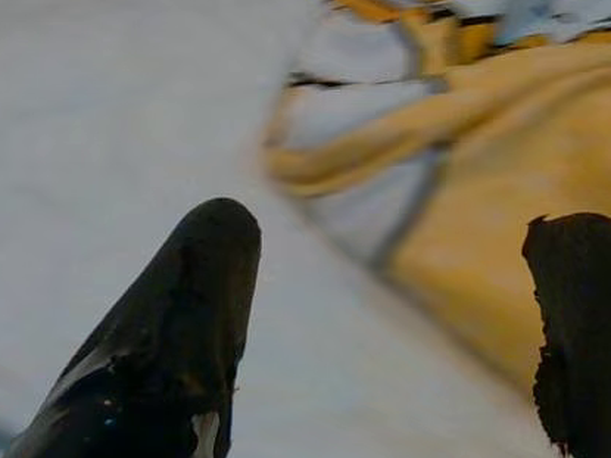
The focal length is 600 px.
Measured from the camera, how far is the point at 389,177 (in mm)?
255

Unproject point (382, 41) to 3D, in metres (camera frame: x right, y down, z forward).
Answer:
(0.046, -0.113, 0.349)

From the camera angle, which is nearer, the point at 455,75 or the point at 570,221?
the point at 570,221

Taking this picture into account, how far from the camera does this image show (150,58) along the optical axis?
1.259ft

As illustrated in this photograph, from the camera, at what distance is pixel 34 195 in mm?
304

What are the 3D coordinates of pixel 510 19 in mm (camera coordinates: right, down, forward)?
(129, -131, 356)

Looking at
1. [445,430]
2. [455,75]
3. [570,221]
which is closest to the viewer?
[570,221]

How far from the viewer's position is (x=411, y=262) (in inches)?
9.39

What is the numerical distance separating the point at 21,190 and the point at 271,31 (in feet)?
0.625

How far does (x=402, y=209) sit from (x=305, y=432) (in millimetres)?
94

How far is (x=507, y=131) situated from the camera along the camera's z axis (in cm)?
24.5

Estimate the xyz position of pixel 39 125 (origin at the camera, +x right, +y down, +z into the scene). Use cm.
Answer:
(-14.8, -5.8, 34.1)

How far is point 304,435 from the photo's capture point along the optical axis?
217 mm

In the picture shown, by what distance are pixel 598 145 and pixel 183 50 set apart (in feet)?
0.876

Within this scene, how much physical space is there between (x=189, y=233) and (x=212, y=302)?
0.054ft

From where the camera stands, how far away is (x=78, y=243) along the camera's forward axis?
0.281 m

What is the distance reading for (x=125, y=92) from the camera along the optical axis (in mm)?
359

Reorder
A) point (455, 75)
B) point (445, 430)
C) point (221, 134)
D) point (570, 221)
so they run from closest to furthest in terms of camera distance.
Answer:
point (570, 221)
point (445, 430)
point (455, 75)
point (221, 134)

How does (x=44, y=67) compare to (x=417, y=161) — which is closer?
(x=417, y=161)

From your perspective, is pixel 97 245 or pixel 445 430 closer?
pixel 445 430

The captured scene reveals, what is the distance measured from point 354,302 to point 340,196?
0.155 ft

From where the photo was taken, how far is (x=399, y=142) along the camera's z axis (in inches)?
10.01

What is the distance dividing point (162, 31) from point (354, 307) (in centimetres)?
26.0
